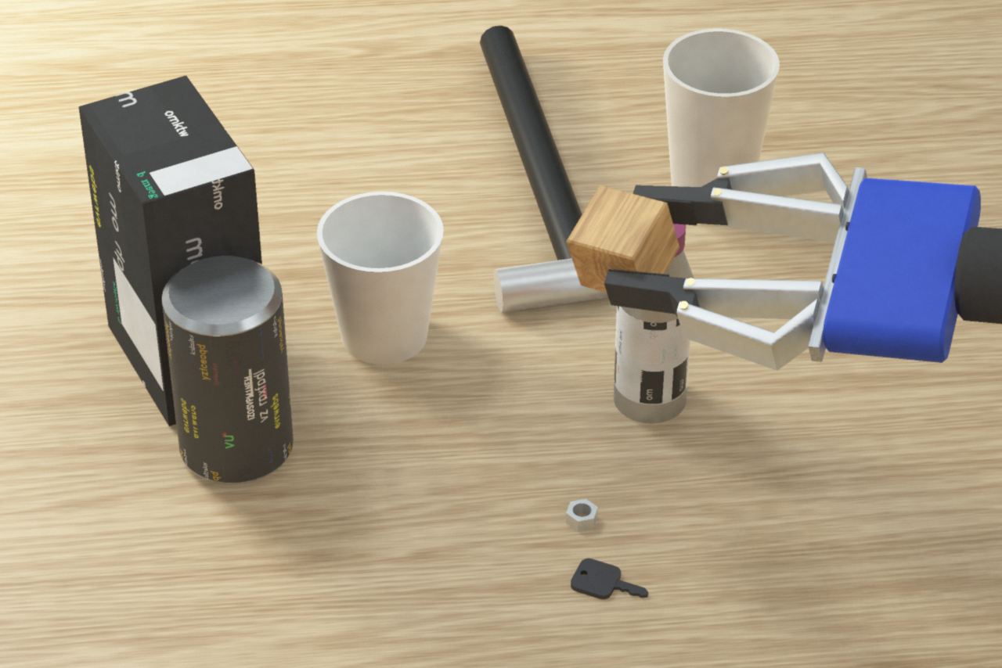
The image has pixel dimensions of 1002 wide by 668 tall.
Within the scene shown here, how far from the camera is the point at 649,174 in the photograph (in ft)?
5.479

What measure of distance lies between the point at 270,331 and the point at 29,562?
0.187 m

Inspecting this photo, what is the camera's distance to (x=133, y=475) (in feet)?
4.790

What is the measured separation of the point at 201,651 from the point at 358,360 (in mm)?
243

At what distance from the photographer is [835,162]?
1.680m

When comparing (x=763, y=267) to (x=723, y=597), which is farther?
(x=763, y=267)

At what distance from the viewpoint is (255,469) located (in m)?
1.446

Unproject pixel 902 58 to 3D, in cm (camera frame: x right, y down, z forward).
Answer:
(28.0, -19.2, 176.9)

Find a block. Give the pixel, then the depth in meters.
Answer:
[621,237], 1.327 meters

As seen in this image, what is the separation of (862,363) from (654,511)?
0.182m

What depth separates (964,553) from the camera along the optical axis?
55.70 inches

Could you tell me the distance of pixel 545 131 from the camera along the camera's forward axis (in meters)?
1.666

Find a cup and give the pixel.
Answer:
(716,102)

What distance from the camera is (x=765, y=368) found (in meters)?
1.529

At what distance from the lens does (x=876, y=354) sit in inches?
50.16

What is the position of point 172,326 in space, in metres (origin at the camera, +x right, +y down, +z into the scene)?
(-0.179, -0.004, 1.386)

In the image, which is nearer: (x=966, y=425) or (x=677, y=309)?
(x=677, y=309)

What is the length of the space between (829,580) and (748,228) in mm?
204

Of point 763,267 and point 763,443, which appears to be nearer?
point 763,443
